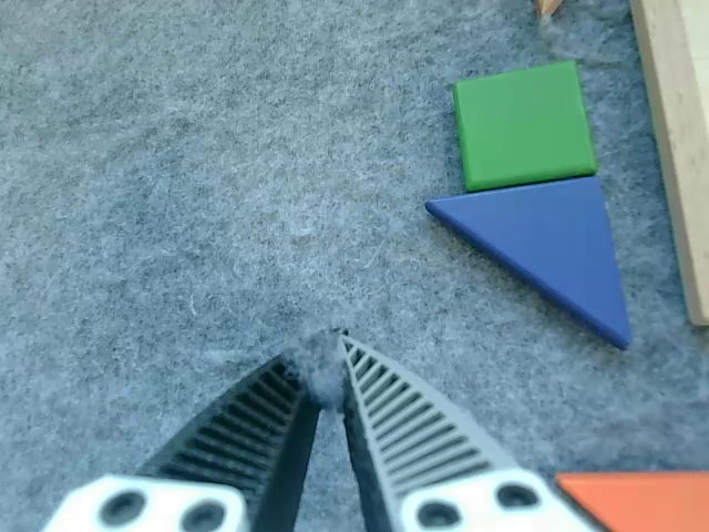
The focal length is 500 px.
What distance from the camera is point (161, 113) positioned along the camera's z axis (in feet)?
0.605

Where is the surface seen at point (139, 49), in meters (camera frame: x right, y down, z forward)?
(-0.083, -0.084, 0.193)

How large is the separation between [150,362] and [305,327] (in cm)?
5.5

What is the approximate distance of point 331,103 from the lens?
16.8cm

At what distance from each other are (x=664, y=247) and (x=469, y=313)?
2.13 inches

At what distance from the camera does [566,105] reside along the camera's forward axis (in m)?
0.137

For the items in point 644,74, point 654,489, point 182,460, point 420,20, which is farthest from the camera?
point 420,20

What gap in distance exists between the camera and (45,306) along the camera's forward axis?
0.591 feet

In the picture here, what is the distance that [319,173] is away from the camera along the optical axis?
0.164 metres

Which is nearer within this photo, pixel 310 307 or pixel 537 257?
pixel 537 257

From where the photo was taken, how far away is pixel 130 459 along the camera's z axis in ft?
0.525

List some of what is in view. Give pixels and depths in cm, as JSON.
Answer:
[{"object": "green square", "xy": [521, 122], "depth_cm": 14.0}]

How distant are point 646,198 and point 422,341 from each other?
0.073 metres

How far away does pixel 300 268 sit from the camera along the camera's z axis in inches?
6.25

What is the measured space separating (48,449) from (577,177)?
187mm

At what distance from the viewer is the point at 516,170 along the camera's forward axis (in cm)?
13.8

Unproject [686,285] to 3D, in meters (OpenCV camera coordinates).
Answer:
(0.085, 0.005, 0.130)

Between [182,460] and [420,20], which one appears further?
[420,20]
